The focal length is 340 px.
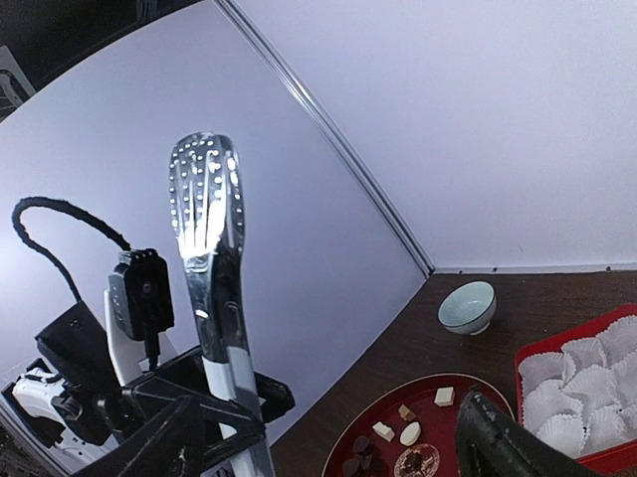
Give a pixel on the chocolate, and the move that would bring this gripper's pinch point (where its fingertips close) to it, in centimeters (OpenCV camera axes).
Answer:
(412, 433), offset (12.7, 23.2, 32.8)

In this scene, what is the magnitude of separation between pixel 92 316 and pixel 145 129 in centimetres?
53.7

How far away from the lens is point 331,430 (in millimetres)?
561

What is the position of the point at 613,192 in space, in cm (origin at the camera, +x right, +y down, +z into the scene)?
(43.7, -6.6, 37.5)

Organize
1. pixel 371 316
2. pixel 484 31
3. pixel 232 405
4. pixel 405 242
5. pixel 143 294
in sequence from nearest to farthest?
pixel 232 405, pixel 143 294, pixel 484 31, pixel 371 316, pixel 405 242

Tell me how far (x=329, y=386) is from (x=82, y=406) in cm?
59.4

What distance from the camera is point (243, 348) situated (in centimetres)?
16.0

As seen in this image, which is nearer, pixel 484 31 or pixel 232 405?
pixel 232 405

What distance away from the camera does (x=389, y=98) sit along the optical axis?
623 millimetres

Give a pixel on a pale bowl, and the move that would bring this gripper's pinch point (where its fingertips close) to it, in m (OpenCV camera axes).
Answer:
[468,305], offset (0.264, 0.073, 0.482)

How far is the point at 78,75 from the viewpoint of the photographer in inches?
22.27

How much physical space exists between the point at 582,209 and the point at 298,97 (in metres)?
0.66

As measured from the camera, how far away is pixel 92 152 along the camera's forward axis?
0.58m

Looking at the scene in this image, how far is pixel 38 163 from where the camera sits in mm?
525

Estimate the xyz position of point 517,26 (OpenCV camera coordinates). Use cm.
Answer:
(26.6, -28.9, 34.9)

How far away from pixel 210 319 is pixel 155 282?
65 mm

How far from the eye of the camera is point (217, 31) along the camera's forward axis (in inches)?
28.07

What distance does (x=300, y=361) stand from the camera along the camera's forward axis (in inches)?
28.09

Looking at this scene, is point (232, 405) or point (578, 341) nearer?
point (232, 405)
